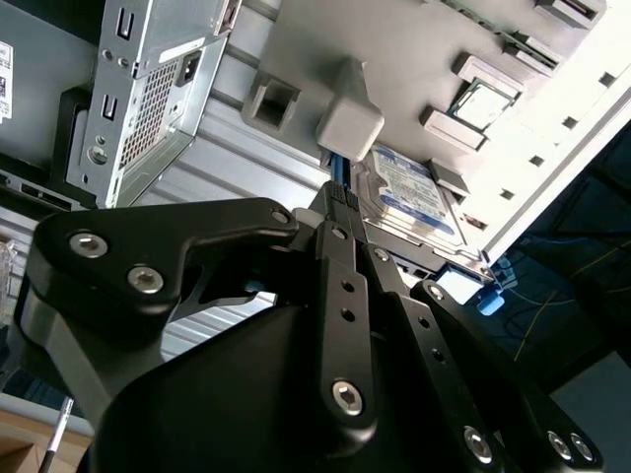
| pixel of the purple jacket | no purple jacket in view |
| range to the surface at (541, 273) | 1379mm |
| the surface at (364, 46) camera distance | 307mm |
| viewer distance to the raised grey block at pixel (347, 117) | 200mm |
